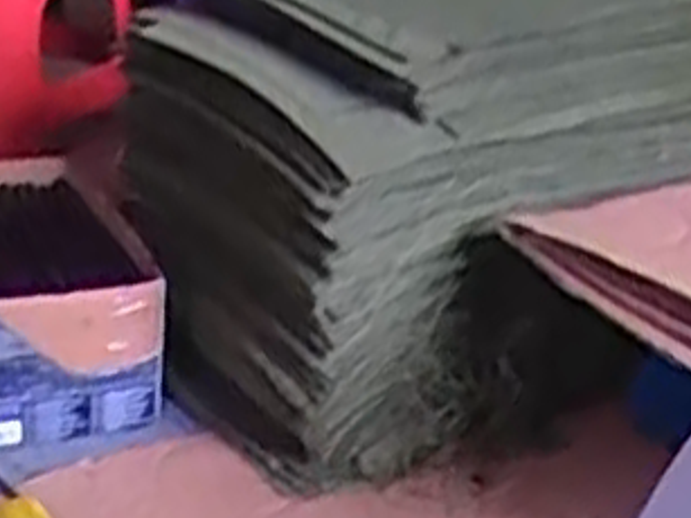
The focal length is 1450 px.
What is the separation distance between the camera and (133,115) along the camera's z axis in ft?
4.072

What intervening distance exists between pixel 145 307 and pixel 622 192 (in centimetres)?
40.9

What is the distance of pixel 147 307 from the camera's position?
1.182 m

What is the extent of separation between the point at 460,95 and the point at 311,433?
0.946 ft

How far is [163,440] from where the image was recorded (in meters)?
1.220

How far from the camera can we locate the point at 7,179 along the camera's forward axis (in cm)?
136.8

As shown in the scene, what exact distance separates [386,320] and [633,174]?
275mm

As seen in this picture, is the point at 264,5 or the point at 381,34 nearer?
the point at 381,34

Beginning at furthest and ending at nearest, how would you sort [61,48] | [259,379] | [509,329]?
[61,48]
[259,379]
[509,329]

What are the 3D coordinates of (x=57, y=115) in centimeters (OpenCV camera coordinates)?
(-36.3, -18.0, 183.0)

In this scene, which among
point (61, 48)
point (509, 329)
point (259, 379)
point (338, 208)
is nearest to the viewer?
point (338, 208)

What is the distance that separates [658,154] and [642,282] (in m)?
0.279

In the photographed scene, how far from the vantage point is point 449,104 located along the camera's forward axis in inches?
42.95

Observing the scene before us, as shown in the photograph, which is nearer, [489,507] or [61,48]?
[489,507]

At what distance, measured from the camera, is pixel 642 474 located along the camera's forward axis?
1213mm

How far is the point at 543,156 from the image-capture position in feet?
3.856

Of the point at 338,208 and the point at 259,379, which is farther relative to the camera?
the point at 259,379

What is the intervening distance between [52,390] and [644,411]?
497 millimetres

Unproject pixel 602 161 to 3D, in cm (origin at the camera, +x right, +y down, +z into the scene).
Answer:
(21.1, -8.0, 121.9)

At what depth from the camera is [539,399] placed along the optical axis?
1.219 m

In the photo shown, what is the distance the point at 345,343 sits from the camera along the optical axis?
1.113 metres

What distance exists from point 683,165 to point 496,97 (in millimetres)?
241

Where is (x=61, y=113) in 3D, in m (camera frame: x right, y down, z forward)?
(-0.359, -0.184, 1.839)
